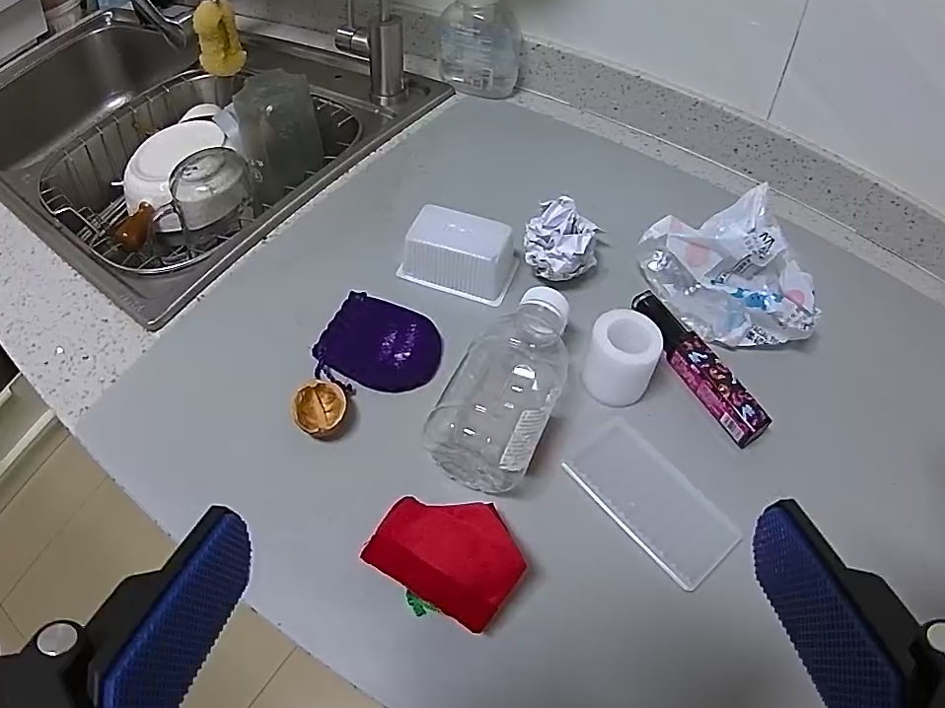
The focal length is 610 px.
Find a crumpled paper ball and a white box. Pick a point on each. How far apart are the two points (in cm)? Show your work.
Crumpled paper ball: at (563, 239), depth ≈ 40.5 cm
White box: at (459, 253), depth ≈ 40.4 cm
Difference across the image ≈ 7.1 cm
Depth difference = 40.5 - 40.4 = 0.1 cm
Distance = √(difference across the image² + depth difference²) = √(7.1² + 0.1²) = 7.1 cm
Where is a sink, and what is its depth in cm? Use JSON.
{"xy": [33, 95], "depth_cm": 72.5}
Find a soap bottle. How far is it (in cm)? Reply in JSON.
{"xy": [482, 33], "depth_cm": 55.2}
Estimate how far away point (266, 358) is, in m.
0.381
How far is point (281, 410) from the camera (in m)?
0.357
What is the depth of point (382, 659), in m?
0.271
